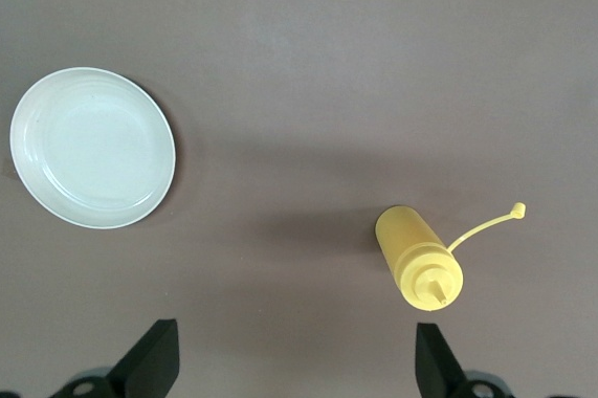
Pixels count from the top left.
Operator: How far in front of the end effector tip, along its axis, is the yellow squeeze bottle, in cm?
Robot: 21.5 centimetres
Operator: Say whether the arm needs to shift left or right to align with the yellow squeeze bottle.
Robot: right
